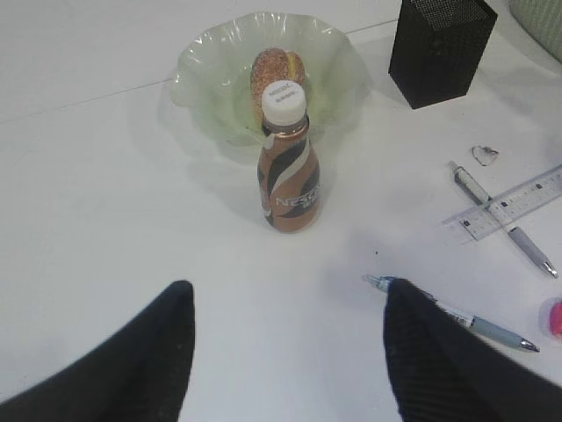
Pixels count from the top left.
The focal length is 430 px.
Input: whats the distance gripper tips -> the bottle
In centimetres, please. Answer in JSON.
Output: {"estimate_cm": 23.6}
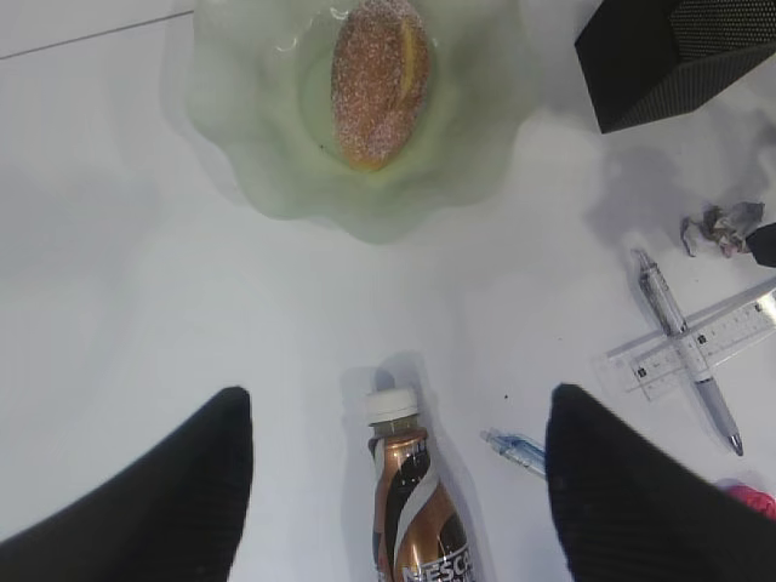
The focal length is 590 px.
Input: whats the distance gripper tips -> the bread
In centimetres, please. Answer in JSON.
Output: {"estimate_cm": 28.6}
